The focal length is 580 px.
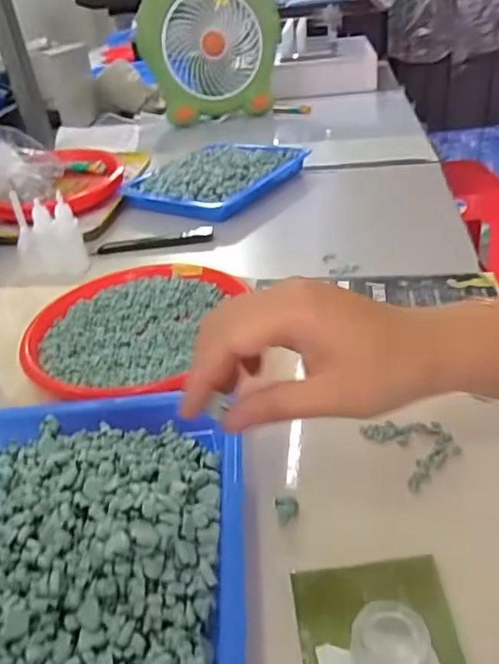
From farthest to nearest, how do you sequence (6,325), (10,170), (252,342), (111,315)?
(10,170) > (6,325) > (111,315) > (252,342)

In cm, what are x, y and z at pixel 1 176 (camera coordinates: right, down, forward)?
(-29.7, -18.5, 69.2)

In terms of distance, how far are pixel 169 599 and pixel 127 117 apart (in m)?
1.201

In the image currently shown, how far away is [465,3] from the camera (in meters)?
1.957

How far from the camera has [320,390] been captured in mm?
248

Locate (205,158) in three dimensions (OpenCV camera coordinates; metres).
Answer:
(-0.054, -0.214, 0.714)

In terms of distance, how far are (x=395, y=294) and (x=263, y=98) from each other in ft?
2.593

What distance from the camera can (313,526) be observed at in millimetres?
302

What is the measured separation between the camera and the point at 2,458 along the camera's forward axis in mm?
347

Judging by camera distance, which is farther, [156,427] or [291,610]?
[156,427]

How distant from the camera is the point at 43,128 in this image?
978mm

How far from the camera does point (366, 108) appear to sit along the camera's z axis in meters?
1.246

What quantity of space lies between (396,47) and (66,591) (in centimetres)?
219.8

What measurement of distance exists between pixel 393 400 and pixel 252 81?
1019 millimetres

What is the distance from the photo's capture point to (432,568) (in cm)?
27.2

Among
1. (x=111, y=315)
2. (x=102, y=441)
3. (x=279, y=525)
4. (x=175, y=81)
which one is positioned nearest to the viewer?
(x=279, y=525)

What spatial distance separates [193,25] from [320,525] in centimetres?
101.2

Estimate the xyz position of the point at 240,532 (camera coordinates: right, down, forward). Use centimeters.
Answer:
(-0.4, 9.5, 27.1)

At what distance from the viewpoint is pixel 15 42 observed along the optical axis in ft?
2.860

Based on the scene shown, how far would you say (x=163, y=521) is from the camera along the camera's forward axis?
0.257 m

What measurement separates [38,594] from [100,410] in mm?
133

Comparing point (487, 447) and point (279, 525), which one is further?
point (487, 447)

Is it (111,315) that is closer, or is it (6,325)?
(111,315)
